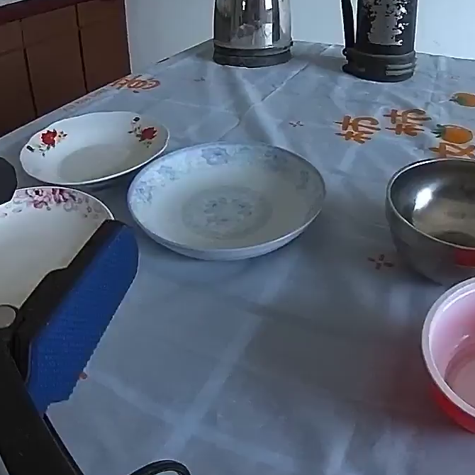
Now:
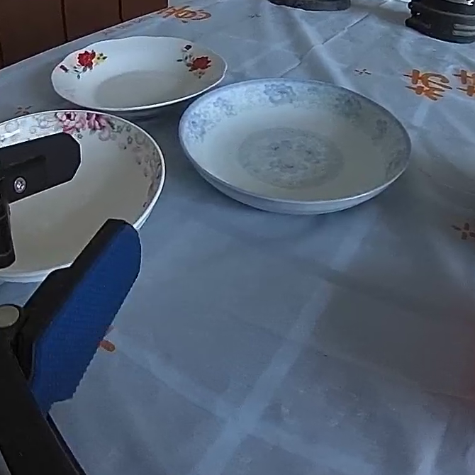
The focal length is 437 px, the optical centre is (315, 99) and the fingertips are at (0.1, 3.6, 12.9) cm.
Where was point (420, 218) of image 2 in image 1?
[337, 254]
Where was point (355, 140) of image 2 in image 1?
[282, 190]
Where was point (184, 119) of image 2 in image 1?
[132, 187]
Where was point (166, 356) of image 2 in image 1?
[126, 379]
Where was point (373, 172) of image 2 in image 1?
[296, 218]
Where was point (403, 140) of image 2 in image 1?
[320, 188]
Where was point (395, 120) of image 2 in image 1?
[315, 170]
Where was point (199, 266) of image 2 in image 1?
[150, 309]
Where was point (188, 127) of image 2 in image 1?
[136, 194]
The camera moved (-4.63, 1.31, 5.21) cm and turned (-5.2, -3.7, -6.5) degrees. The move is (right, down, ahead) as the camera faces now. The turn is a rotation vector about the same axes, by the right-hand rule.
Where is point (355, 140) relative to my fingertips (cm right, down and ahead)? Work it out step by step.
Match in image 1: (282, 190)
Lens distortion: small
Corrected for the turn = (282, 190) rotated by (5.2, 3.7, 6.5) degrees = (303, 146)
Parallax in x = 303 − 355 = -52 px
Pixels from centre = 303 − 315 = -12 px
Depth = (focal length × move right − pixels from centre × move ahead) ÷ parallax = (437 × (-4.63) − (-12) × 5.21) ÷ (-52) = (-2023.31 − (-62.52)) ÷ (-52) = -1960.79 ÷ (-52) = 37.7 cm
Right of the camera = (x − centre x) × depth ÷ focal length = (355 − 315) × 37.7 ÷ 437 = 3.5 cm
Down from the camera = (y − centre y) × depth ÷ focal length = (140 − 99) × 37.7 ÷ 437 = 3.5 cm
From the fingertips = (right, down, depth) − fingertips = (3.5, 3.5, 37.7) − (0.1, 3.6, 12.9) = (3.4, -0.1, 24.8) cm
Between the fingers? no
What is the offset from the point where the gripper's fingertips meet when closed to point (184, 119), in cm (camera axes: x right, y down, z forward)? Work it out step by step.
Match in image 1: (132, 187)
Lens distortion: too large to triangulate
Depth by eye ≈ 32.1 cm
Right of the camera ≈ -10.0 cm
Down from the camera ≈ 1.5 cm
From the fingertips = (right, down, depth) − fingertips = (-10.0, 1.5, 32.1) − (0.1, 3.6, 12.9) = (-10.1, -2.1, 19.2) cm
Between the fingers? no
